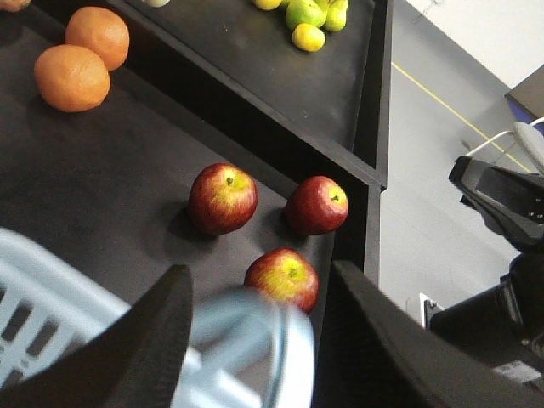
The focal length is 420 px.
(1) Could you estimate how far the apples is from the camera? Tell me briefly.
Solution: Estimated at 45 centimeters.
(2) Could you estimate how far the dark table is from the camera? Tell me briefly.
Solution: Estimated at 51 centimeters.
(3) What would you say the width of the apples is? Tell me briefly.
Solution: That'd be about 7 centimeters.
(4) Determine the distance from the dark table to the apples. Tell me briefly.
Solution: Best guess: 15 centimeters.
